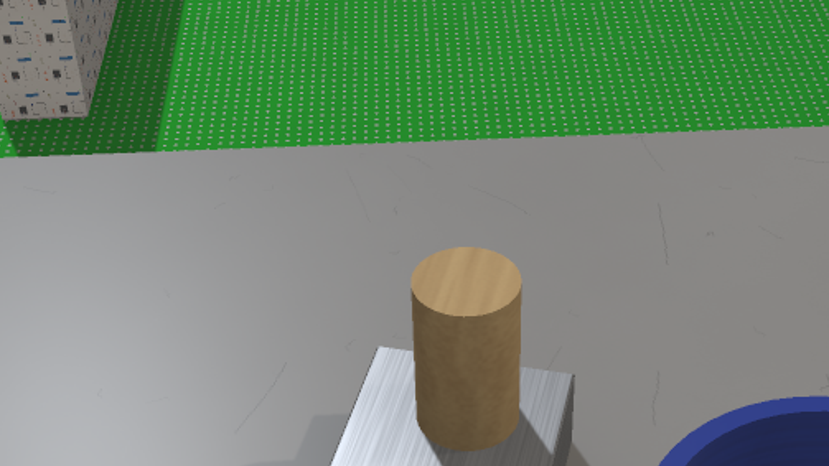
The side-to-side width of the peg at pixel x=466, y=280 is 2.2 cm.
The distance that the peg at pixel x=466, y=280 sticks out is 3.7 cm.
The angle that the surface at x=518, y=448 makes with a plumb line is 90 deg.
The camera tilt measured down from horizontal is 37 deg.
